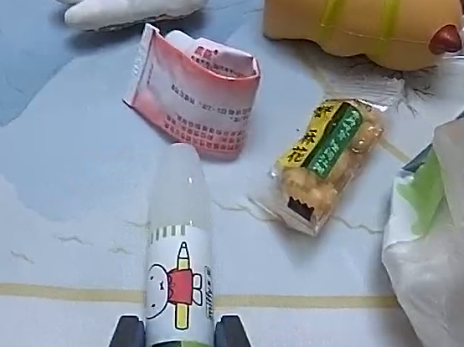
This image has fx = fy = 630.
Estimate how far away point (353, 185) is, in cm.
20.6
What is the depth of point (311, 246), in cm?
19.2
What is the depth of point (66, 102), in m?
0.221
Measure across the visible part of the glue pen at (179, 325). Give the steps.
True span ≈ 1.6 cm
Edges: (145, 325), (213, 325)
Span in pixels = 213 − 145 = 68 px
